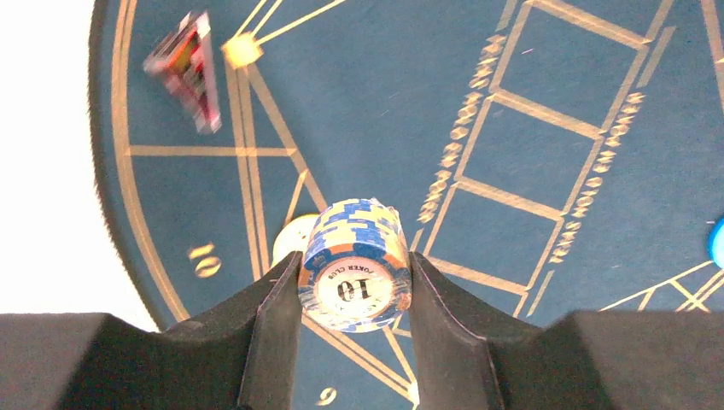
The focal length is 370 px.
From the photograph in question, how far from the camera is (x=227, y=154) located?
245 mm

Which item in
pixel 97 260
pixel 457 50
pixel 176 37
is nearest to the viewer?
pixel 176 37

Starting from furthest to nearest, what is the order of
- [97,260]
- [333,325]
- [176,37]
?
1. [97,260]
2. [176,37]
3. [333,325]

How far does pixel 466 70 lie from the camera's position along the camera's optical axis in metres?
0.241

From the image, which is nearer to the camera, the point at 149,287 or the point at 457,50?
the point at 457,50

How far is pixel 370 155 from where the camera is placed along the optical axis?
0.823 feet

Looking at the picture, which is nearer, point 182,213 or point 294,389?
point 182,213

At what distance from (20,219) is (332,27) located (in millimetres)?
249

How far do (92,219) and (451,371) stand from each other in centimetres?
27.4

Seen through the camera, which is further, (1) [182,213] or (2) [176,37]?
(1) [182,213]

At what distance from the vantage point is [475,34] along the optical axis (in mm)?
236

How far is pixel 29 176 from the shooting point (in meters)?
0.243

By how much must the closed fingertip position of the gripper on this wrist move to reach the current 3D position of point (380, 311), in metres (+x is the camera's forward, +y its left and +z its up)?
(-0.017, -0.008, -0.018)

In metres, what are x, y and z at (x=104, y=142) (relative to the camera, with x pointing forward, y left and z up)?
(0.238, 0.170, 0.044)

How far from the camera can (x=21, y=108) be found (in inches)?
9.14

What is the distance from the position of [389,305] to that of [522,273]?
0.614 feet

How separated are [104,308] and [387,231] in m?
0.251

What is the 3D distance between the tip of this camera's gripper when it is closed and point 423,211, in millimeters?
123

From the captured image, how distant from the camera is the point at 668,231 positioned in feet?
0.915

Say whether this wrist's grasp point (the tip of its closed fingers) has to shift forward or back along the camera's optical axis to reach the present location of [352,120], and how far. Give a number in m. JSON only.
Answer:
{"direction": "forward", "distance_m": 0.095}

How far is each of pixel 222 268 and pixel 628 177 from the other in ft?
0.996

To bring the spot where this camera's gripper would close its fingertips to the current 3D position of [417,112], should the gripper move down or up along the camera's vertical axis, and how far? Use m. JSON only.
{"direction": "up", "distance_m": 0.083}

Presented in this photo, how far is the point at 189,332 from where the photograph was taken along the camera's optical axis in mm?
67

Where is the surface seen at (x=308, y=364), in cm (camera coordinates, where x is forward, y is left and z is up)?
(28.7, 4.3, -12.2)

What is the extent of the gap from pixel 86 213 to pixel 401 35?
0.245 meters

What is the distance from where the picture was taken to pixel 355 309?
0.431 ft

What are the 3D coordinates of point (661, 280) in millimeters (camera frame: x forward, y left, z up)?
(289, -237, -57)
